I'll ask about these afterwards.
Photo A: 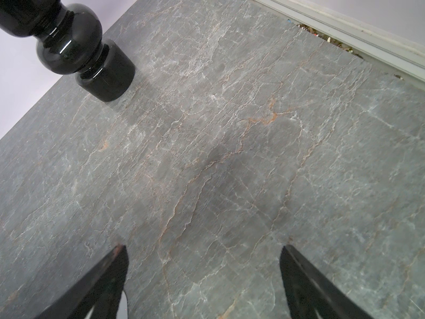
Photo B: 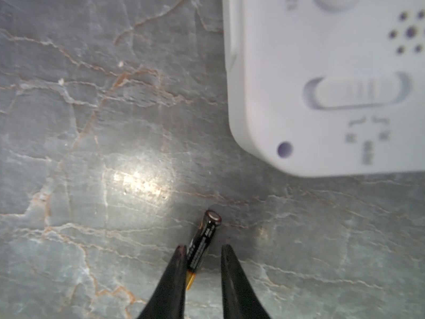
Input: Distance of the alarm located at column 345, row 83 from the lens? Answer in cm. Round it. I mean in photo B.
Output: ~5 cm
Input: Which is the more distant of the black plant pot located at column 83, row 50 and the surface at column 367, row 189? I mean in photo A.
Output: the black plant pot located at column 83, row 50
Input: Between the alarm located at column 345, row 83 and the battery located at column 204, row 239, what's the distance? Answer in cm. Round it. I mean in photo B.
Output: ~9 cm
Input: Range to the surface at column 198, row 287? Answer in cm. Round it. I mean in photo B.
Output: ~11 cm
